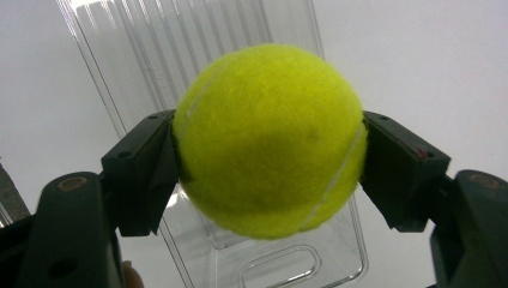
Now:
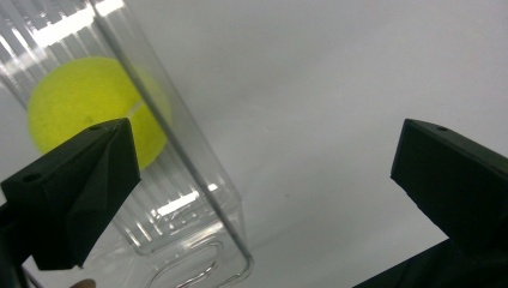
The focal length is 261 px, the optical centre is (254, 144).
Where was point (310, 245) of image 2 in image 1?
[362, 259]
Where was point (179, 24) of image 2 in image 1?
[308, 45]
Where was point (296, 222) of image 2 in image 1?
[356, 237]
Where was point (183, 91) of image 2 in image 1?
hidden
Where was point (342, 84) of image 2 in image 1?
[422, 123]
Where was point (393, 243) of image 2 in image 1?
[428, 267]
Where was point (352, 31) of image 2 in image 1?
[441, 81]
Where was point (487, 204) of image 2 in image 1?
on the gripper
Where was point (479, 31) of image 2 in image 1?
out of view
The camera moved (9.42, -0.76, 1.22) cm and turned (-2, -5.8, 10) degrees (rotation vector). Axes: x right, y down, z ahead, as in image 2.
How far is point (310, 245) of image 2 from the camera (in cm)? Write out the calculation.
In image 1: (362, 259)
Lens distortion: small
Corrected for the turn = (362, 259) rotated by (2, 5.8, -10) degrees = (411, 231)
Shift in x = 411 − 310 = 101 px
Pixels from centre = 411 − 254 = 157 px
Depth = (focal length × move right − pixels from centre × move ahead) / shift = (261 × 9.42 − 157 × 1.22) / 101 = (2458.62 − 191.54) / 101 = 2267.08 / 101 = 22.4 cm
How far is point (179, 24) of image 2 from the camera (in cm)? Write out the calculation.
In image 1: (308, 45)
Lens distortion: small
Corrected for the turn = (308, 45) rotated by (2, 5.8, -10) degrees = (317, 21)
Shift in x = 317 − 179 = 138 px
Pixels from centre = 317 − 254 = 63 px
Depth = (focal length × move right − pixels from centre × move ahead) / shift = (261 × 9.42 − 63 × 1.22) / 138 = (2458.62 − 76.86) / 138 = 2381.76 / 138 = 17.3 cm
